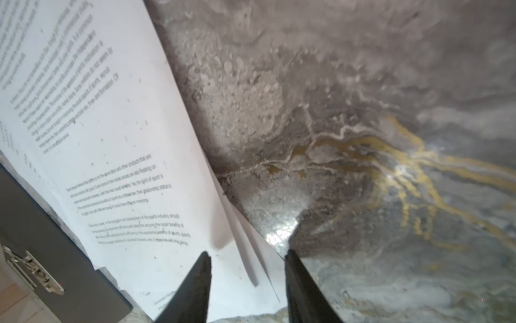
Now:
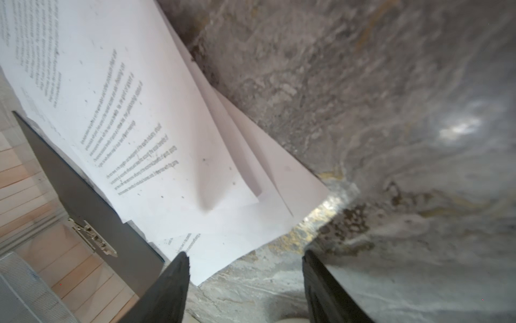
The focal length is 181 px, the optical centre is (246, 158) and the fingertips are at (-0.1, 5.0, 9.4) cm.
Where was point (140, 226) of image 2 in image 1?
[113, 273]
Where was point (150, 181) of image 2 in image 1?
[145, 243]
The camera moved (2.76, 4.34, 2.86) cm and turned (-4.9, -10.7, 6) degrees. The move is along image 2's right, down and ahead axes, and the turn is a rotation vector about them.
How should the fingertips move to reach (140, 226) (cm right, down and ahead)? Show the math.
In image 1: (113, 273)
Lens distortion: small
With the camera's turn undone = (113, 273) rotated by (4.9, 10.7, -6) degrees = (174, 252)
Shift in x = 174 - 140 = 34 px
Pixels from centre = 174 - 246 = -72 px
Depth = (focal length · move right - pixels from centre · move ahead) / shift = (181 · 2.76 - (-72) · 2.86) / 34 = (499.56 - (-205.92)) / 34 = 705.48 / 34 = 20.7 cm
Right of the camera ≈ -12.0 cm
Down from the camera ≈ 7.3 cm
Offset = (right, down, depth) - fingertips = (-12.0, 7.3, 20.7) - (-0.1, 5.0, 9.4) = (-11.9, 2.3, 11.3) cm
Would closing now pinch that exact spot? no
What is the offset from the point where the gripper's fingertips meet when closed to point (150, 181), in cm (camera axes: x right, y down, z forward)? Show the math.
In image 1: (145, 243)
Lens distortion: small
With the camera's turn undone = (145, 243) rotated by (4.9, 10.7, -6) degrees = (196, 227)
Shift in x = 196 - 150 = 46 px
Pixels from centre = 196 - 246 = -50 px
Depth = (focal length · move right - pixels from centre · move ahead) / shift = (181 · 2.76 - (-50) · 2.86) / 46 = (499.56 - (-143)) / 46 = 642.56 / 46 = 14.0 cm
Right of the camera = (x - centre x) · depth / focal length = (150 - 246) · 14.0 / 181 = -7.4 cm
Down from the camera = (y - centre y) · depth / focal length = (181 - 158) · 14.0 / 181 = 1.8 cm
Offset = (right, down, depth) - fingertips = (-7.4, 1.8, 14.0) - (-0.1, 5.0, 9.4) = (-7.3, -3.2, 4.6) cm
Would closing now pinch that exact spot? no
